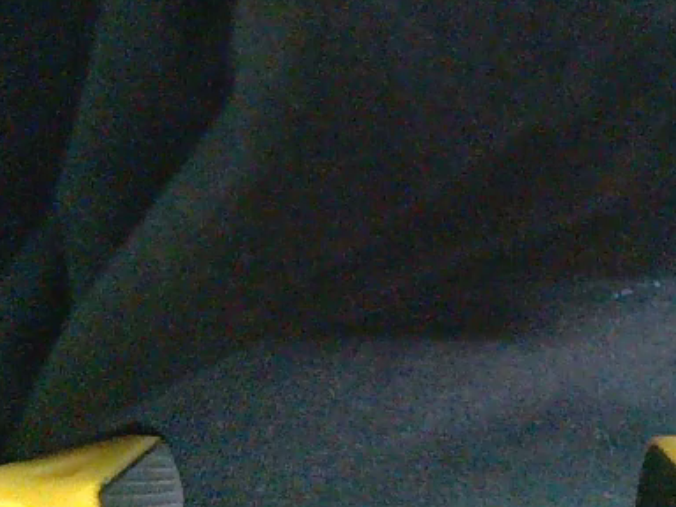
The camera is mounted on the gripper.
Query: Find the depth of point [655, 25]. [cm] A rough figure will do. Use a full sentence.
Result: From where the picture was taken, point [655, 25] is about 12cm away.
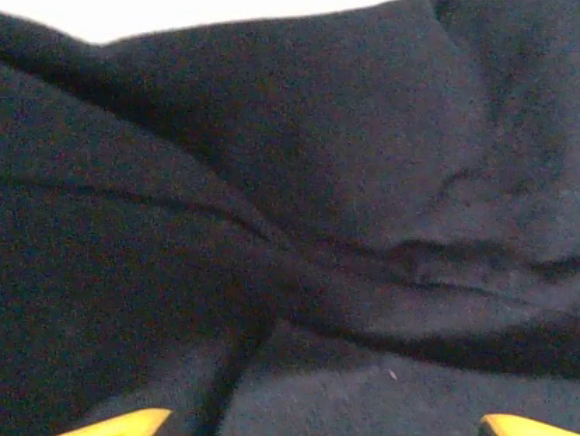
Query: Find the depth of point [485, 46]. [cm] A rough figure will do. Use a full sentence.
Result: From where the picture was taken, point [485, 46] is about 14cm away.
